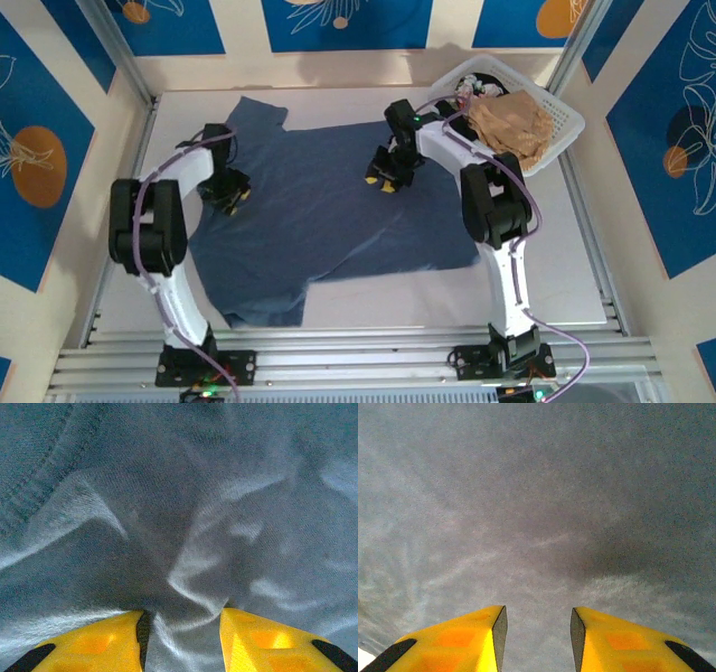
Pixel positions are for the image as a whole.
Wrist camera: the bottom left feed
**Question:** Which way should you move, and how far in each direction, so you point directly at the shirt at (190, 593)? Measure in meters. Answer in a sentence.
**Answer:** To center the shirt at (190, 593) on the tool axis, the gripper moves 0.003 meters to the right and 0.012 meters up.

